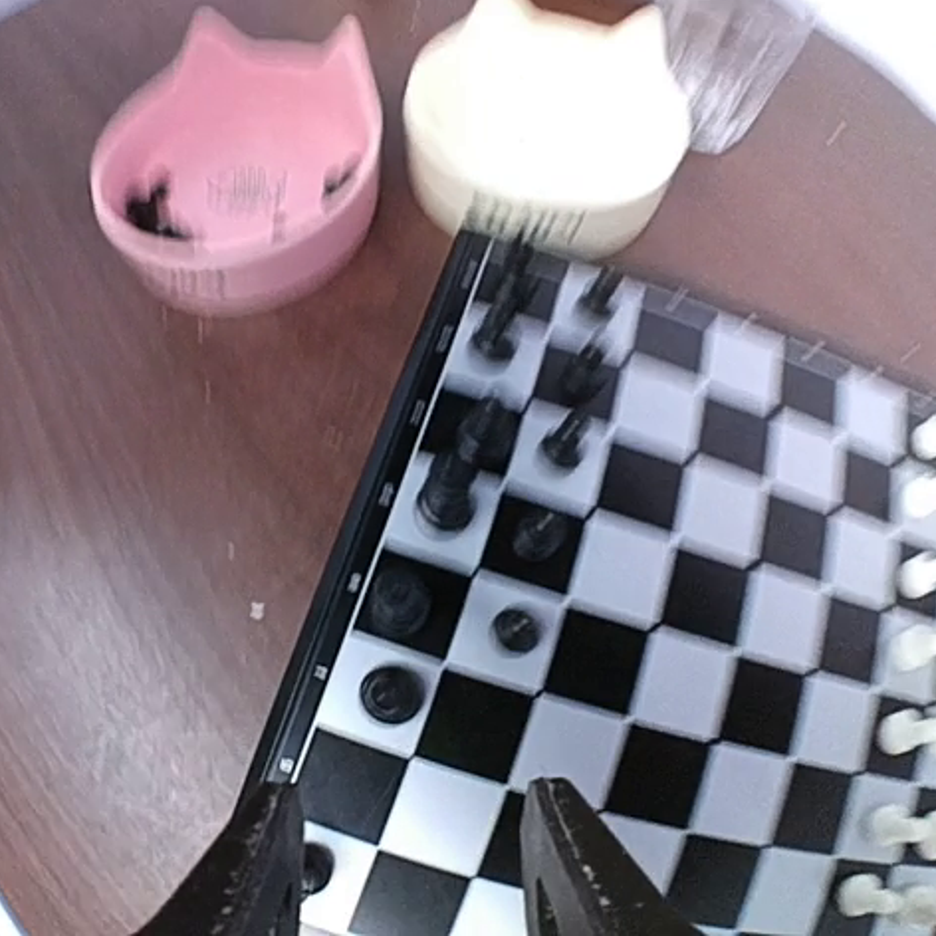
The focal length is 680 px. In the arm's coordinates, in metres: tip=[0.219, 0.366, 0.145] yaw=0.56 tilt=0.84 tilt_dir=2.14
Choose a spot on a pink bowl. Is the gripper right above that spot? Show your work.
Pink bowl: pixel (258, 131)
Spot straight below the gripper: (418, 778)
Error right in the picture ≈ -0.070 m
Error up in the picture ≈ 0.281 m
Picture right, in the arm's axes = (cos(yaw), sin(yaw)) = (cos(0.56), sin(0.56)) = (0.847, 0.531)
Picture up, in the arm's axes = (-sin(yaw), cos(yaw)) = (-0.531, 0.847)
Move = error right · picture right + error up · picture up = -0.070 · (0.847, 0.531) + 0.281 · (-0.531, 0.847) = (-0.209, 0.201) m
Target = tip + move = (0.219, 0.366) + (-0.209, 0.201) = (0.010, 0.567) m
Distance to move = √((-0.209)² + 0.201²) = 0.290 m
Lined up (within 0.02 m)? 0.290 ≥ 0.02, so no
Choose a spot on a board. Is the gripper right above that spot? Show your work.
Board: pixel (706, 683)
Spot straight below the gripper: (418, 778)
Error right in the picture ≈ 0.098 m
Error up in the picture ≈ 0.024 m
Picture right, in the arm's axes = (cos(yaw), sin(yaw)) = (cos(0.56), sin(0.56)) = (0.847, 0.531)
Picture up, in the arm's axes = (-sin(yaw), cos(yaw)) = (-0.531, 0.847)
Move = error right · picture right + error up · picture up = 0.098 · (0.847, 0.531) + 0.024 · (-0.531, 0.847) = (0.070, 0.072) m
Target = tip + move = (0.219, 0.366) + (0.070, 0.072) = (0.289, 0.438) m
Distance to move = √(0.070² + 0.072²) = 0.100 m
Lined up (within 0.02 m)? 0.100 ≥ 0.02, so no
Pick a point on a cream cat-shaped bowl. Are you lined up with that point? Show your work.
Cream cat-shaped bowl: pixel (548, 127)
Spot straight below the gripper: (418, 778)
Error right in the picture ≈ 0.071 m
Error up in the picture ≈ 0.279 m
Picture right, in the arm's axes = (cos(yaw), sin(yaw)) = (cos(0.56), sin(0.56)) = (0.847, 0.531)
Picture up, in the arm's axes = (-sin(yaw), cos(yaw)) = (-0.531, 0.847)
Move = error right · picture right + error up · picture up = 0.071 · (0.847, 0.531) + 0.279 · (-0.531, 0.847) = (-0.088, 0.274) m
Target = tip + move = (0.219, 0.366) + (-0.088, 0.274) = (0.131, 0.640) m
Distance to move = √((-0.088)² + 0.274²) = 0.288 m
Lined up (within 0.02 m)? 0.288 ≥ 0.02, so no
